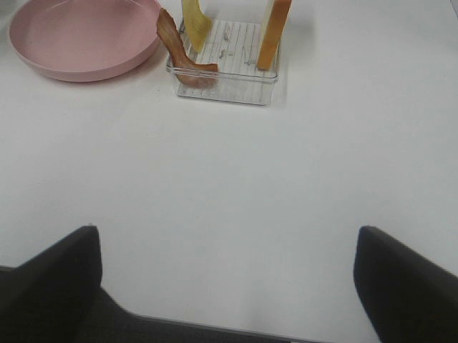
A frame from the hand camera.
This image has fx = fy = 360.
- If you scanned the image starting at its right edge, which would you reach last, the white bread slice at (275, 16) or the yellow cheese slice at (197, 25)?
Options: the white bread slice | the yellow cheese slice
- the yellow cheese slice
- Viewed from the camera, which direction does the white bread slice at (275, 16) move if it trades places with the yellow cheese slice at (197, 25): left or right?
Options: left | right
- left
